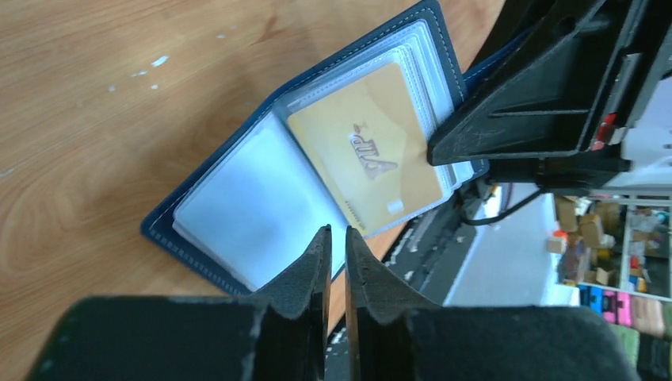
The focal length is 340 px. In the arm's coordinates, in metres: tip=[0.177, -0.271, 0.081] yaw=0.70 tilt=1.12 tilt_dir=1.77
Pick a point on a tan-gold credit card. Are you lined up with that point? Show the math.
Tan-gold credit card: at (356, 130)
Where the gripper would land if lowered vertically: (294, 229)
Gap right in the picture ≈ 0.015 m
Gap up in the picture ≈ 0.049 m
Picture right, in the arm's axes = (cos(yaw), sin(yaw)) = (cos(0.70), sin(0.70)) = (0.765, 0.644)
Picture up, in the arm's axes = (-sin(yaw), cos(yaw)) = (-0.644, 0.765)
Move = gap right × picture right + gap up × picture up = 0.015 × (0.765, 0.644) + 0.049 × (-0.644, 0.765) = (-0.020, 0.047) m
Goal = tip + move = (0.177, -0.271) + (-0.020, 0.047) = (0.157, -0.224) m
Distance to move = √((-0.020)² + 0.047²) = 0.051 m
Lined up (within 0.02 m)? 0.051 ≥ 0.02, so no
